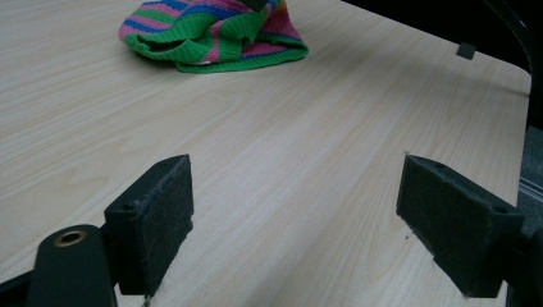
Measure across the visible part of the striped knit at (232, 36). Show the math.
True size ~ 19.0 cm
Edges: (119, 36), (299, 36)
Size in the image = 299 - 119 = 180 px
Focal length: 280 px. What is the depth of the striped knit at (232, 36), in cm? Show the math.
Depth = focal length * true size / size in the image = 280 * 19.0 / 180 = 29.6 cm
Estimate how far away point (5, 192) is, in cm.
16.9
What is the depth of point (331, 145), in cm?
23.0
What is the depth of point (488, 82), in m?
0.333
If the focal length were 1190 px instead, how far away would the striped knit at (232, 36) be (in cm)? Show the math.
Depth = focal length * true size / size in the image = 1190 * 19.0 / 180 = 125.6 cm
